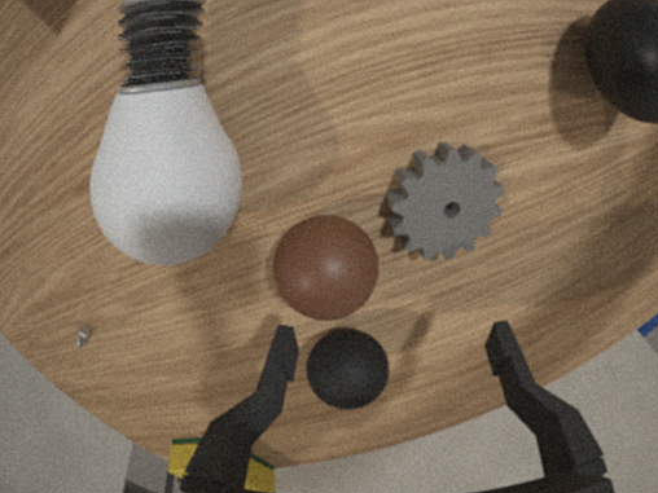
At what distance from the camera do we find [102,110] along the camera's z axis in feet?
0.313

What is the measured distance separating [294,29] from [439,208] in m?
0.086

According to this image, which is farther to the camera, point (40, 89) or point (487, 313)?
point (487, 313)

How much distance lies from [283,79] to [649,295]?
379mm

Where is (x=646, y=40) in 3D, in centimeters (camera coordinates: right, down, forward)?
(10.4, -6.8, 4.9)

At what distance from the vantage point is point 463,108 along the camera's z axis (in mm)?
107

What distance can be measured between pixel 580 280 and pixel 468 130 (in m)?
0.150

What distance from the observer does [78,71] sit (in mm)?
85

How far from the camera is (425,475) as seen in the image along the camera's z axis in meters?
0.422

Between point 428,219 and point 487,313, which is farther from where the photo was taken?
point 487,313

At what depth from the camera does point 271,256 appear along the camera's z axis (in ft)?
0.456

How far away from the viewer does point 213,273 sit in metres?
0.142

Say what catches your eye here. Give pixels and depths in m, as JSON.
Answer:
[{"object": "ball", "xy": [325, 267], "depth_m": 0.099}, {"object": "bulb", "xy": [163, 141], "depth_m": 0.068}, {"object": "gear", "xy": [439, 190], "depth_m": 0.114}, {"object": "bolt", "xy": [83, 335], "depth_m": 0.152}]

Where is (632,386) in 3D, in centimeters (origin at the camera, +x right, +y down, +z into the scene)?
(54.5, 26.5, 34.5)

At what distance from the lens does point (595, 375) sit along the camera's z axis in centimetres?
40.6

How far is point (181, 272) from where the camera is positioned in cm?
14.0

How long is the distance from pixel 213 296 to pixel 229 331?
0.086ft

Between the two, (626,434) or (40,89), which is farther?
(626,434)
